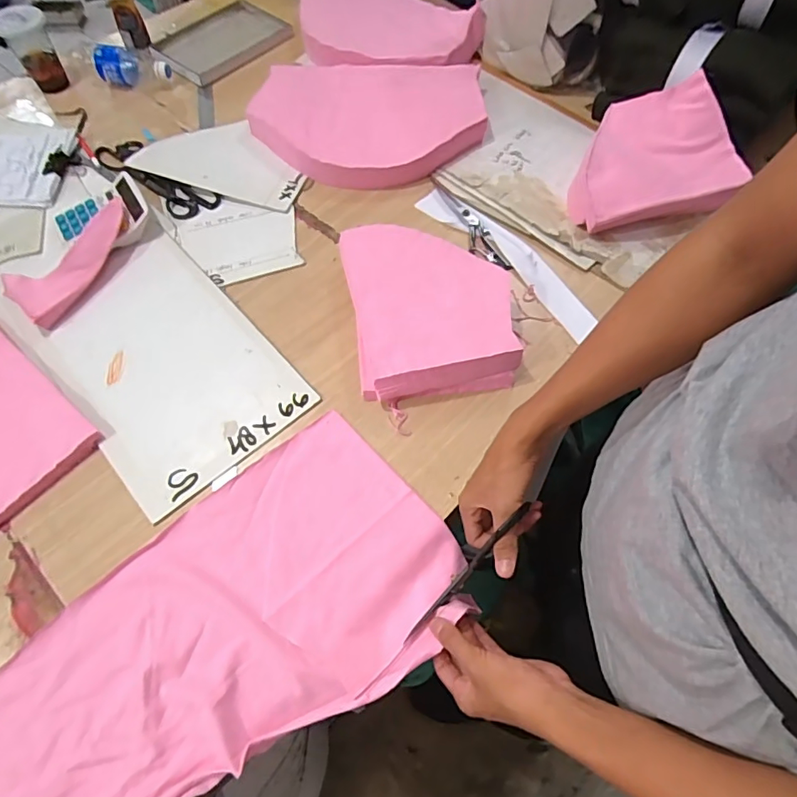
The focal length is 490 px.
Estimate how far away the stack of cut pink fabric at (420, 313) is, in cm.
68.9
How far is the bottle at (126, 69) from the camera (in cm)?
94.8
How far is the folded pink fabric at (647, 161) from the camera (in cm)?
78.5
